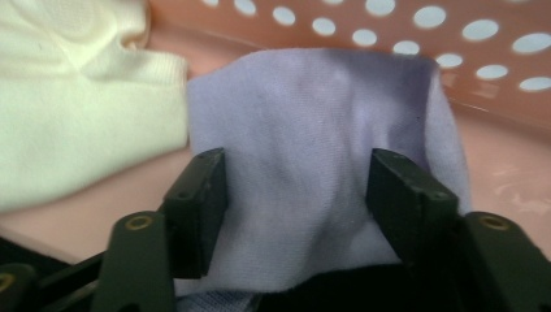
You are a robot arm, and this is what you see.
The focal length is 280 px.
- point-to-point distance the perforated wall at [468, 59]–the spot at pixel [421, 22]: 22 mm
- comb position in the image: comb not found
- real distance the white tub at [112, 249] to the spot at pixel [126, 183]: not in the image
